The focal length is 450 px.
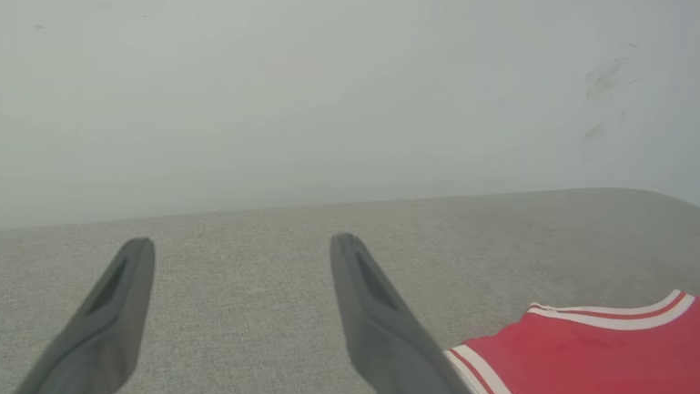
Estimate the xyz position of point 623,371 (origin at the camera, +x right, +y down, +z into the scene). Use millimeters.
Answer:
(162, 105, 291)

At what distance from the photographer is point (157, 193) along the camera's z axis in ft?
1.90

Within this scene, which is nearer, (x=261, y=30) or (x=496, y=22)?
(x=261, y=30)

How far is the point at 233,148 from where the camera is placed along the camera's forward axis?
597mm

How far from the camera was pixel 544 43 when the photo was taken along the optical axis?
2.420 feet

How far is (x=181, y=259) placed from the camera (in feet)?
1.14

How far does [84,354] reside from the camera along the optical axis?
0.214ft

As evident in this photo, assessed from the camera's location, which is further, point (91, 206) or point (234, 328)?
point (91, 206)

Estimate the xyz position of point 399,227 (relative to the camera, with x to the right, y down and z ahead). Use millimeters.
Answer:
(46, 30, 455)

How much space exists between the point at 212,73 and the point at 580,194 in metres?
0.49

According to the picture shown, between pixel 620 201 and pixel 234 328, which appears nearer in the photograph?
pixel 234 328

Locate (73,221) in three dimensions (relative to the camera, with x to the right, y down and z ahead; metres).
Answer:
(-0.371, 0.032, 0.543)

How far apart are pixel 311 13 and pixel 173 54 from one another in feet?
0.59

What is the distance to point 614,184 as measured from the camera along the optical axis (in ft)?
3.15

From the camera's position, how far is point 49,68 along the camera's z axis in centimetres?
46.4

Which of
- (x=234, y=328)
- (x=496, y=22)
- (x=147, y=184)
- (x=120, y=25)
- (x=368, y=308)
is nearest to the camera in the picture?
(x=368, y=308)

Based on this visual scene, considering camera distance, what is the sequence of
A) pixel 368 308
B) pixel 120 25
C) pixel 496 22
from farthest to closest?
1. pixel 496 22
2. pixel 120 25
3. pixel 368 308

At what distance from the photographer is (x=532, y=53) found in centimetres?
73.6

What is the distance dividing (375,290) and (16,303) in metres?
0.30

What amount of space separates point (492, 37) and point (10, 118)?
656 mm

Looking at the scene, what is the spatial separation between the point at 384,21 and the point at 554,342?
45.5cm

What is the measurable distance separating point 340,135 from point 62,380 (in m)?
0.61

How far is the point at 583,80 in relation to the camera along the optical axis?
31.62 inches
